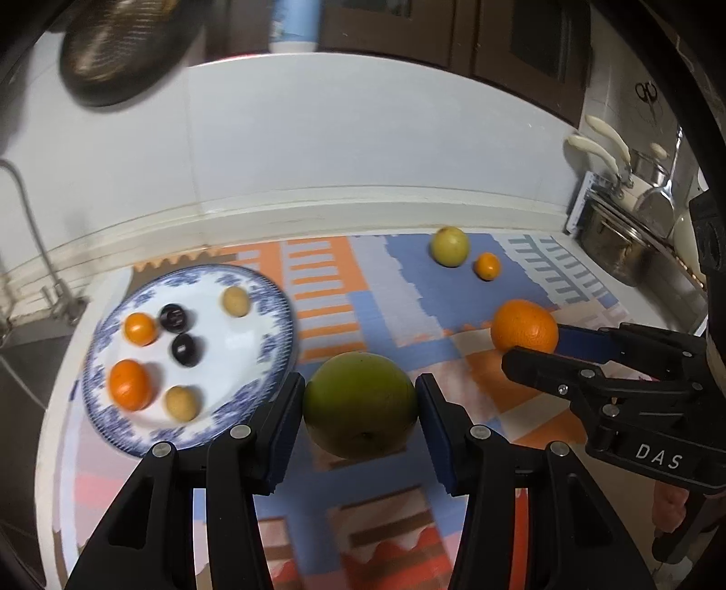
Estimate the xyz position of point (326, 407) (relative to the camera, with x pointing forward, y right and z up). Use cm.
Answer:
(10.2, -1.3, -3.8)

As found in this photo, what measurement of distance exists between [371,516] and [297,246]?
0.30 m

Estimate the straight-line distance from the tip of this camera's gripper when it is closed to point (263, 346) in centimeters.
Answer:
11.4

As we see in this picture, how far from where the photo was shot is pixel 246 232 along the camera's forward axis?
34.1 cm

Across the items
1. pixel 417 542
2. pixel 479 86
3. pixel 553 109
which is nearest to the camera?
pixel 417 542

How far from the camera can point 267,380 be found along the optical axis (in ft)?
0.61

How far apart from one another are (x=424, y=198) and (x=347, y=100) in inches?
7.28

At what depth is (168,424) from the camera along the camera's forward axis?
0.15 m

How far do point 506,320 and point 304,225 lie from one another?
296 mm

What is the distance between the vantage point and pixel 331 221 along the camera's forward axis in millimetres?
368

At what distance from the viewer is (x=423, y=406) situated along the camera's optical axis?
0.10m

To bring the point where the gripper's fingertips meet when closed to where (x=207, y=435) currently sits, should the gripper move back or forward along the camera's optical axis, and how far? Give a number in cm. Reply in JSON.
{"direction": "forward", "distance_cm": 1.9}

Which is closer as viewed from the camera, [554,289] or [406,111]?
[406,111]

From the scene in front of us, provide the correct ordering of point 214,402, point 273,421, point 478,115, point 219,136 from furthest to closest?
point 478,115 → point 219,136 → point 214,402 → point 273,421

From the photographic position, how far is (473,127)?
0.33 m

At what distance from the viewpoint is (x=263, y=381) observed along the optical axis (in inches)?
7.34

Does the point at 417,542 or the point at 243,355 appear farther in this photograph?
the point at 243,355

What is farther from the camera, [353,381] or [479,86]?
[479,86]

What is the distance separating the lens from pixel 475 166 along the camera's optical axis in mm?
376

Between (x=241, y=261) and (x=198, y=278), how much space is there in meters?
0.06

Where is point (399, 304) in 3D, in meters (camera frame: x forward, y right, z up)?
(0.277, 0.039, 0.004)

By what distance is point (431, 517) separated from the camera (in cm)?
13.3

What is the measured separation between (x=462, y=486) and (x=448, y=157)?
1.366 feet

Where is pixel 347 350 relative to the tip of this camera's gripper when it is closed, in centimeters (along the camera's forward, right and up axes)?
(9.9, -1.0, 0.0)

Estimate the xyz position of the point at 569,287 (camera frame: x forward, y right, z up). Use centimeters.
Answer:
(33.9, 32.0, 3.3)

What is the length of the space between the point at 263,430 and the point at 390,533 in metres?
0.12

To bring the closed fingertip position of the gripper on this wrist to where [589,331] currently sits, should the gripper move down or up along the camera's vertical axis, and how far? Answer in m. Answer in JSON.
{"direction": "up", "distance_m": 0.021}
